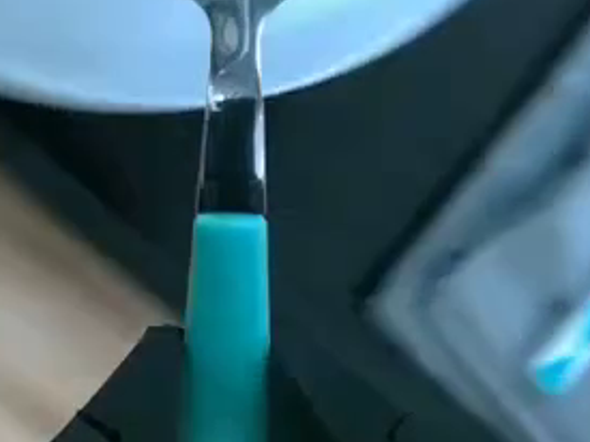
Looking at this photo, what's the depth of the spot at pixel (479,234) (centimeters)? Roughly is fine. 24
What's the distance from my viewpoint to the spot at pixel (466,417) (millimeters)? 251
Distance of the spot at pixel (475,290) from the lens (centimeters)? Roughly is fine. 24
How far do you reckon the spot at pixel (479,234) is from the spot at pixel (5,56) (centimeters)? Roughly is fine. 16
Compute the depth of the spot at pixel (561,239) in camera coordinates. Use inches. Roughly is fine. 10
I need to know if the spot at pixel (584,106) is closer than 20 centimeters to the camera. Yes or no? no
